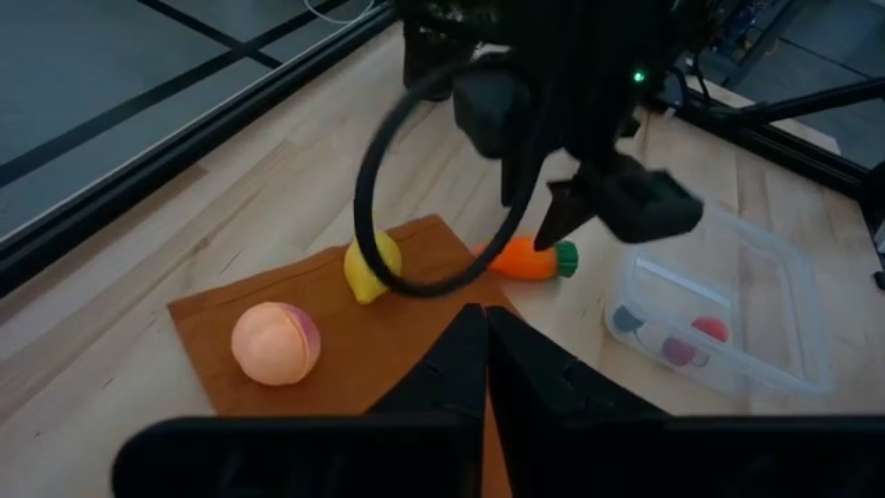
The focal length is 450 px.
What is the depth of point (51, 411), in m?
0.26
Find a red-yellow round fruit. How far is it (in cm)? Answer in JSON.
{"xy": [274, 343], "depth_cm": 26.8}
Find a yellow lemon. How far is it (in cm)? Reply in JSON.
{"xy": [358, 273], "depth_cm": 32.8}
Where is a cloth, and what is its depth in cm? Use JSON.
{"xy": [403, 311], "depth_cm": 34.8}
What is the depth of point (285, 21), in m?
2.31
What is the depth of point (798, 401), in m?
0.40
